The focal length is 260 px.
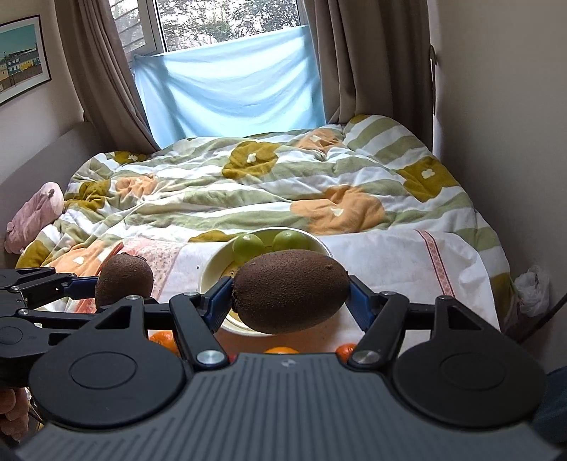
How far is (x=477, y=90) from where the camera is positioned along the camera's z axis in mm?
764

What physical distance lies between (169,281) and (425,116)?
141.4 centimetres

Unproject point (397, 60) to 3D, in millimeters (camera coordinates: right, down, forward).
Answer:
(566, -801, 1082)

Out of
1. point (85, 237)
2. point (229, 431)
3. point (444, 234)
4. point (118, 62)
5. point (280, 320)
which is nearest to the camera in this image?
point (229, 431)

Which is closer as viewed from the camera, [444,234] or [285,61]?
[444,234]

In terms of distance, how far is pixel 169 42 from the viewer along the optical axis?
1272 mm

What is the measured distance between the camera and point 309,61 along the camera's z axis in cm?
132.1

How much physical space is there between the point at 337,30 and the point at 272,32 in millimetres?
446

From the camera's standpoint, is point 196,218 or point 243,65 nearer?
point 196,218

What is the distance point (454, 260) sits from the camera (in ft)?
1.16

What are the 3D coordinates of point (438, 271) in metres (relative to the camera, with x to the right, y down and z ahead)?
(0.234, 0.081, 0.354)

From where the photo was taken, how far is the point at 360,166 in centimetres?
90.3

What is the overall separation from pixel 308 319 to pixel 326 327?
0.23 meters

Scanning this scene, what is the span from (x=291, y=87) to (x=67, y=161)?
4.634 ft

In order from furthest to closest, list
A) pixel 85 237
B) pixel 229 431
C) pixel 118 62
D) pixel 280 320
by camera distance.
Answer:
pixel 118 62
pixel 85 237
pixel 280 320
pixel 229 431

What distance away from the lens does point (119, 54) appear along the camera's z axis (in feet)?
3.73

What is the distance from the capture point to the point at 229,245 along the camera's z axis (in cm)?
43.1

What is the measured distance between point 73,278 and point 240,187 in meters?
0.83

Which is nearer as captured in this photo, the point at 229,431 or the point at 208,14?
the point at 229,431

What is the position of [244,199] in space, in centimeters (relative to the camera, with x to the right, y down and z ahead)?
(-14.7, -6.7, 91.9)

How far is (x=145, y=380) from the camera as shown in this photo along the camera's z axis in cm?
4.3

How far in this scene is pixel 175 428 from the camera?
3.3 centimetres

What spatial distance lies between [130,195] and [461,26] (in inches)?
64.81
